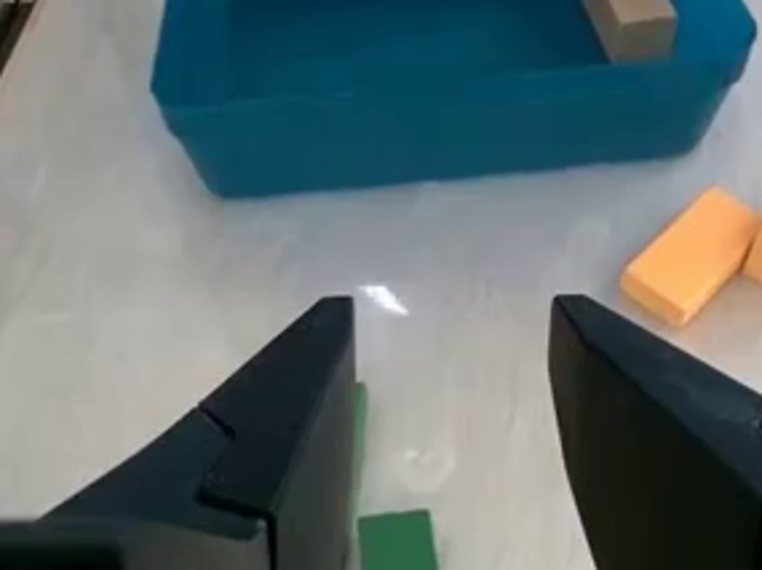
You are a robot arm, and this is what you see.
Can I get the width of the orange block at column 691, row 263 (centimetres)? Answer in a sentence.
The orange block at column 691, row 263 is roughly 2.9 centimetres across.
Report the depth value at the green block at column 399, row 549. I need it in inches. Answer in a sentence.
Looking through the camera, the green block at column 399, row 549 is about 11.1 inches away.
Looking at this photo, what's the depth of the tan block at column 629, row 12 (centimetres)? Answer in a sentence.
In camera coordinates, the tan block at column 629, row 12 has a depth of 42.5 centimetres.
